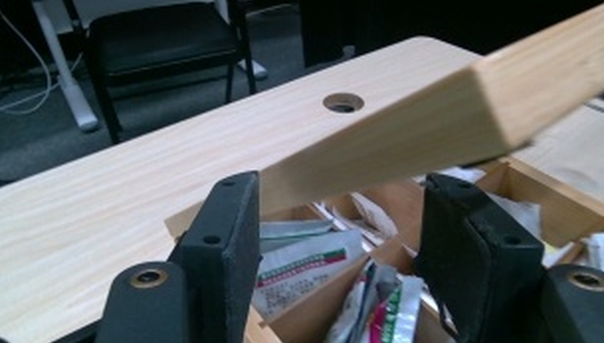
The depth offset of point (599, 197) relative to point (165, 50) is -79 cm.
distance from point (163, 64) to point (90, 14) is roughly 47 cm
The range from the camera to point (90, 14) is 142 cm.
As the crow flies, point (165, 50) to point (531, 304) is 123 cm.
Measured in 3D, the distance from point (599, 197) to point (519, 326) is 39 cm.
